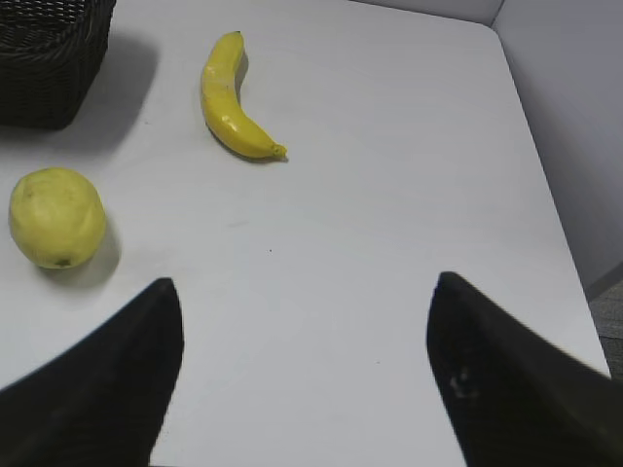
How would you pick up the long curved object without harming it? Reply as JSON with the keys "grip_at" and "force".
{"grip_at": "across the middle", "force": "gentle"}

Distance from camera: which is greater, the point at x=276, y=72 or the point at x=560, y=419?
the point at x=276, y=72

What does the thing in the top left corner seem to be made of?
It seems to be made of a dark woven material, perhaps wicker or plastic.

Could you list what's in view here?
There is a banana, a round yellow fruit, part of a dark basket, a white tabletop and two blurry dark shapes at the bottom edge.

Along the viewing direction, how far away is the point at x=213, y=116 in centimeters?
approx. 46.4 cm

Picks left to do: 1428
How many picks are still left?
1428 picks

distance from camera to the lemon near x=56, y=216 in centimeters?
approx. 33.3 cm

The point at x=213, y=116 is how far from the lemon near x=56, y=216 in centimeters?
approx. 18.2 cm

